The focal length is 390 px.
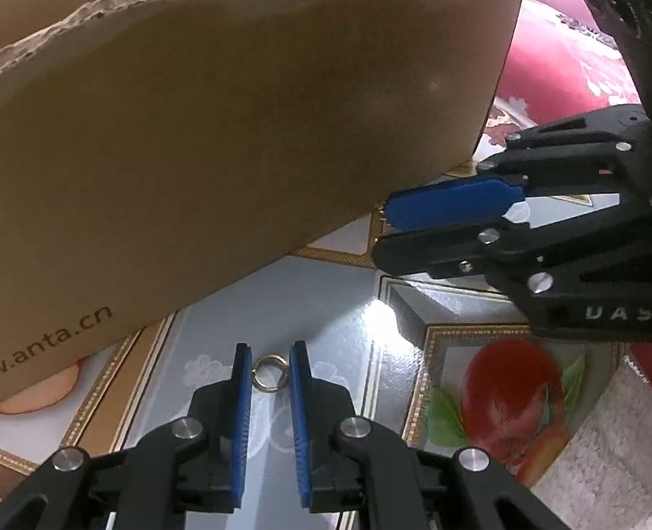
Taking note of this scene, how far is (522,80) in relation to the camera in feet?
0.952

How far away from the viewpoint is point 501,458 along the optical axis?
0.369ft

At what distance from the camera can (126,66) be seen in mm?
62

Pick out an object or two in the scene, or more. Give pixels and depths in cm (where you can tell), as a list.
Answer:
- torn brown cardboard box [143,164]: 8.2 cm
- white fuzzy cloth [632,490]
- small gold ring [270,372]

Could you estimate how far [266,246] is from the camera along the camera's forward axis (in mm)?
140

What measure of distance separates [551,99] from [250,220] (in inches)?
11.95

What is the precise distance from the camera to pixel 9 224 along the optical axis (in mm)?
66

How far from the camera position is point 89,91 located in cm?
6.0

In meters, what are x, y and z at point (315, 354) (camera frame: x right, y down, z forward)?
(-0.003, 0.031, 0.130)

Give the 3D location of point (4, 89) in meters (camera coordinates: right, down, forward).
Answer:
(-0.058, -0.033, 0.046)

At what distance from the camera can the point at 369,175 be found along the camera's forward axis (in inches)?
5.86

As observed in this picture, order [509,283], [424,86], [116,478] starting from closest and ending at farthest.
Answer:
[116,478], [509,283], [424,86]

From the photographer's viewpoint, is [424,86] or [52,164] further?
[424,86]

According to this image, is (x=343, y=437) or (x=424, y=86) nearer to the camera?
(x=343, y=437)

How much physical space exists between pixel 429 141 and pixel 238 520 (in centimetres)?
16.1

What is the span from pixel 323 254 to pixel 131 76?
0.105 m

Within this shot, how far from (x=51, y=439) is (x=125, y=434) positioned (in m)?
0.030

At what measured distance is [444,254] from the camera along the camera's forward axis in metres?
0.127
